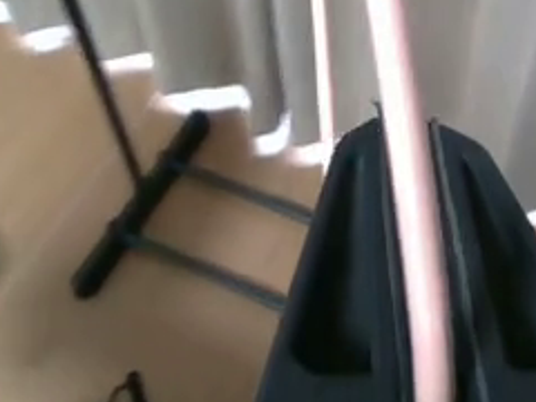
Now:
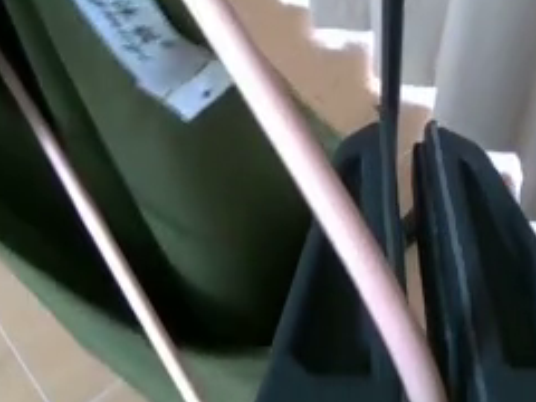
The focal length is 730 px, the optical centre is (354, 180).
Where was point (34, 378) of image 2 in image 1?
out of view
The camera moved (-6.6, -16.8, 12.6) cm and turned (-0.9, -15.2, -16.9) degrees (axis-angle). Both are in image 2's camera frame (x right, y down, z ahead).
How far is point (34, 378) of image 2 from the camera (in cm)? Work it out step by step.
In image 1: out of view, so can't triangulate
Depth ≈ 108.0 cm
